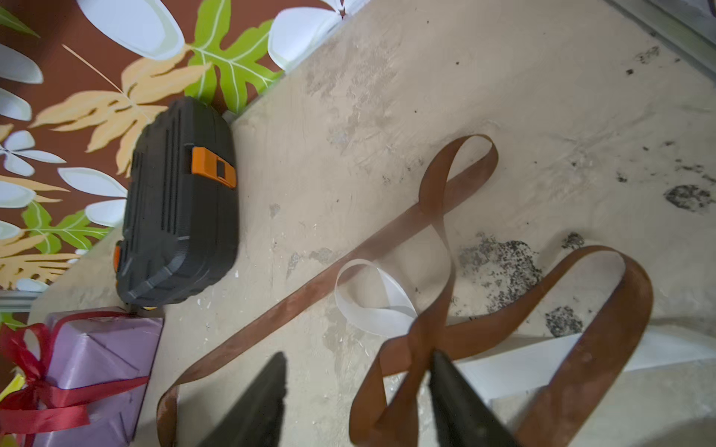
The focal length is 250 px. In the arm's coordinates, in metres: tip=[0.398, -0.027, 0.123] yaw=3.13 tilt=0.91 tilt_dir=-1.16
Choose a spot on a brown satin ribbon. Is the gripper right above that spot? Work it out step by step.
Brown satin ribbon: pixel (563, 407)
Going straight down, the gripper lands at: (426, 342)
Error right in the picture ~ 0.075 m
Error up in the picture ~ -0.026 m
Picture right, in the arm's axes = (cos(yaw), sin(yaw)) = (cos(3.13), sin(3.13)) = (-1.000, 0.012)
Picture up, in the arm's axes = (-sin(yaw), cos(yaw)) = (-0.012, -1.000)
Move = error right * picture right + error up * picture up = 0.075 * (-1.000, 0.012) + (-0.026) * (-0.012, -1.000) = (-0.075, 0.027) m
Goal = tip + move = (0.398, -0.027) + (-0.075, 0.027) = (0.323, 0.000) m
Length of the move = sqrt((-0.075)**2 + 0.027**2) = 0.080 m
Lined up (within 0.02 m)? 0.080 >= 0.02, so no
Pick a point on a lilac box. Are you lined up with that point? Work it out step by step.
Lilac box: pixel (105, 349)
Going straight down, the gripper lands at: (426, 342)
Error right in the picture ~ -0.353 m
Error up in the picture ~ -0.019 m
Picture right, in the arm's axes = (cos(yaw), sin(yaw)) = (cos(3.13), sin(3.13)) = (-1.000, 0.012)
Picture up, in the arm's axes = (-sin(yaw), cos(yaw)) = (-0.012, -1.000)
Move = error right * picture right + error up * picture up = -0.353 * (-1.000, 0.012) + (-0.019) * (-0.012, -1.000) = (0.353, 0.015) m
Goal = tip + move = (0.398, -0.027) + (0.353, 0.015) = (0.751, -0.012) m
Length of the move = sqrt(0.353**2 + 0.015**2) = 0.353 m
Lined up (within 0.02 m)? 0.353 >= 0.02, so no
